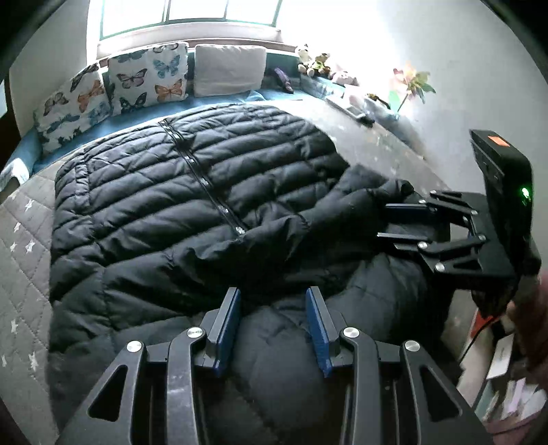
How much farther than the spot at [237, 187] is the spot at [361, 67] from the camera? The offset in depth of the spot at [361, 67] relative to the spot at [237, 187] is 142.2 cm.
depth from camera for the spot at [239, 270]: The depth of the spot at [239, 270] is 16.3 cm.
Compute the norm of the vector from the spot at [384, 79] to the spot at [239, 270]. As the crow flies, the spot at [384, 79] to the spot at [239, 270] is 242.8 cm.
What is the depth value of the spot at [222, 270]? The spot at [222, 270] is at a depth of 15.9 cm.
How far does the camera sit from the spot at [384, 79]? By my estimate, the spot at [384, 79] is 152.8 cm from the camera.
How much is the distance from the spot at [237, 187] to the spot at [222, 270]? In the real scene, the spot at [237, 187] and the spot at [222, 270] are separated by 12.7 cm, point to point.
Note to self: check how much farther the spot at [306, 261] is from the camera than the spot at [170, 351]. The distance from the camera to the spot at [306, 261] exceeds that to the spot at [170, 351] by 11.9 cm.
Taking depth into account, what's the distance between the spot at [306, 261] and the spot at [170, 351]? The spot at [306, 261] and the spot at [170, 351] are 13.7 cm apart.
